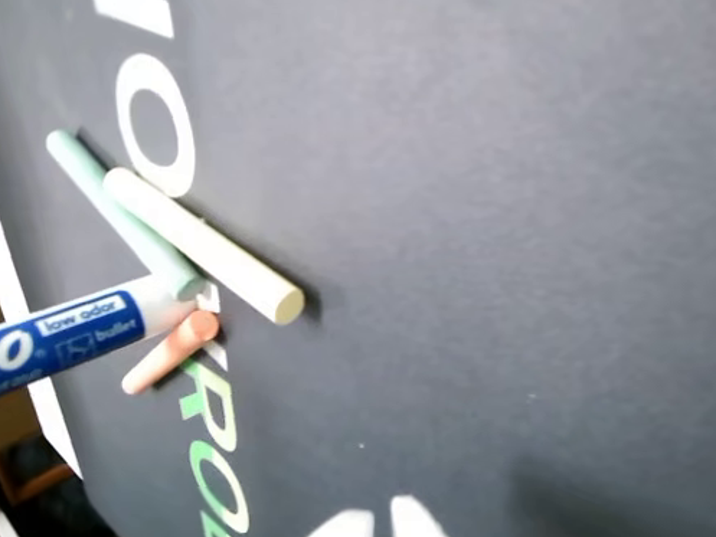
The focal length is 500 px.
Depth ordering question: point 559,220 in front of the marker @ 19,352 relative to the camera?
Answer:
yes
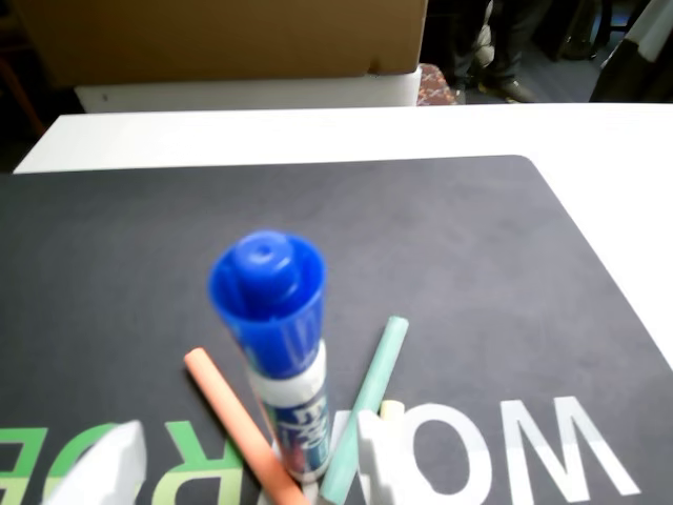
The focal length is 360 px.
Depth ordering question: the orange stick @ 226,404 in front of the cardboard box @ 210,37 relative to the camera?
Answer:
yes
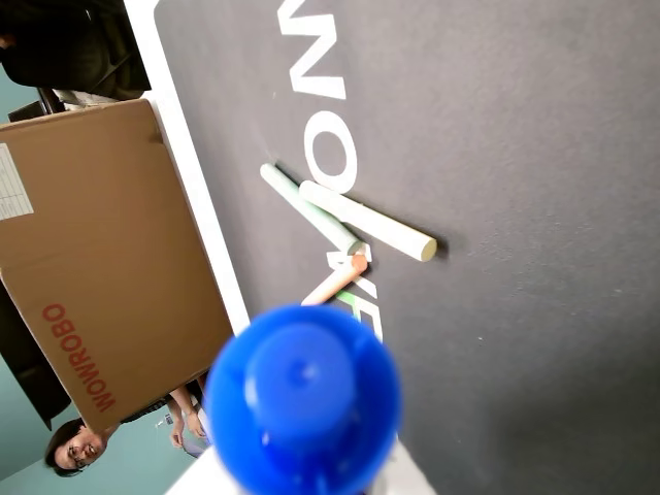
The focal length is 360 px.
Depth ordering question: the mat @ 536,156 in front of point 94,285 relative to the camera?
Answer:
yes
